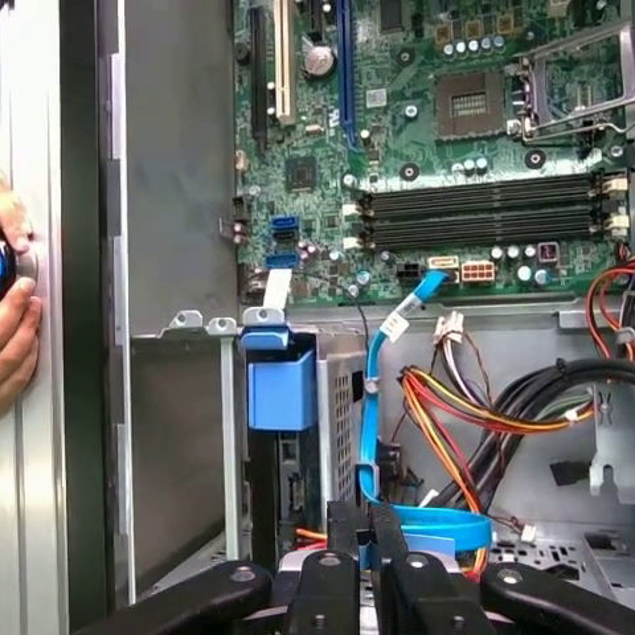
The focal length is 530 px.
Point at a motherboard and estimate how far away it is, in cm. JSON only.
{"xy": [420, 135], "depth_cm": 33.3}
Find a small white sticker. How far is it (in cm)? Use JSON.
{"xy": [396, 324], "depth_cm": 28.5}
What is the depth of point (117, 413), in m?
0.212
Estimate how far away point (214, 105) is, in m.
0.348
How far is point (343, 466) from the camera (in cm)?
23.4
